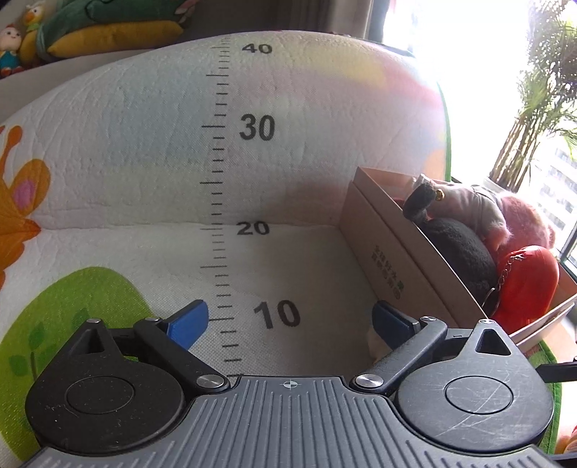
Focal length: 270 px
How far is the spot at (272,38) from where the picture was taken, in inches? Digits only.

10

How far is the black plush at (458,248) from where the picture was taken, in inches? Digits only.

6

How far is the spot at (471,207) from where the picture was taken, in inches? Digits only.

7

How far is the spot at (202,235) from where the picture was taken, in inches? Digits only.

9

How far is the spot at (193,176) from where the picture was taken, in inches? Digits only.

9

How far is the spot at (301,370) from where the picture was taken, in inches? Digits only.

6

